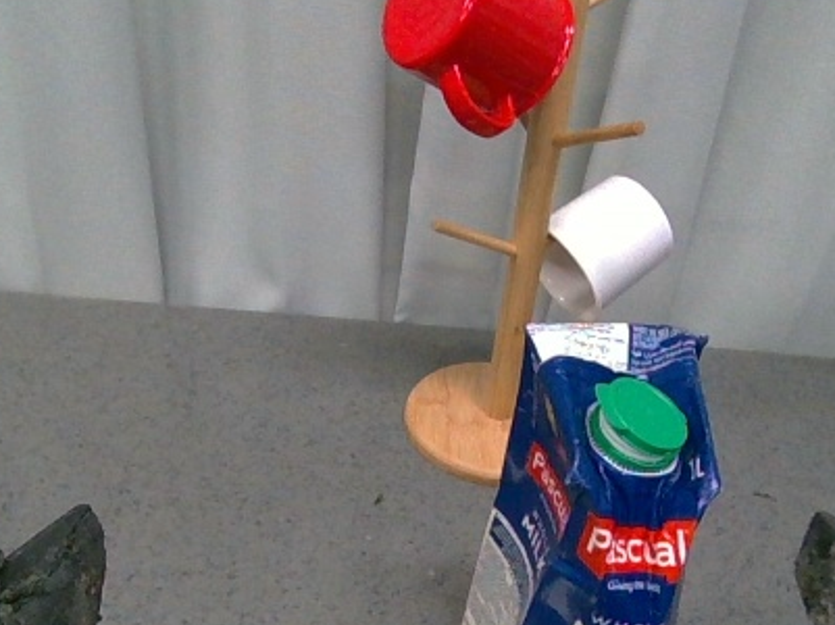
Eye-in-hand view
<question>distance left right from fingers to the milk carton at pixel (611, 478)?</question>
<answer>6.9 cm right.</answer>
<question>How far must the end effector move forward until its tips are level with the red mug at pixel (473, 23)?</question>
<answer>33.7 cm.</answer>
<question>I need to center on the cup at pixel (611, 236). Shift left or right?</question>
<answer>Right.</answer>
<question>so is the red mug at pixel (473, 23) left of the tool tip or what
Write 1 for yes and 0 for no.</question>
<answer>0</answer>
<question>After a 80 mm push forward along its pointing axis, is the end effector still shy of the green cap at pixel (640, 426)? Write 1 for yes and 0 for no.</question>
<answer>1</answer>
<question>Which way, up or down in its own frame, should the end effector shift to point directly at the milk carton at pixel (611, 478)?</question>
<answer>Down.</answer>
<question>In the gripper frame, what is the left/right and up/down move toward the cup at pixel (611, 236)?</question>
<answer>13.8 cm right / 10.7 cm down.</answer>
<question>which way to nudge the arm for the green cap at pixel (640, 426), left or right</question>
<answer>Right.</answer>
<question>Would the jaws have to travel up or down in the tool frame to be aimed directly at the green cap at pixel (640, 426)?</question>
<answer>Down.</answer>
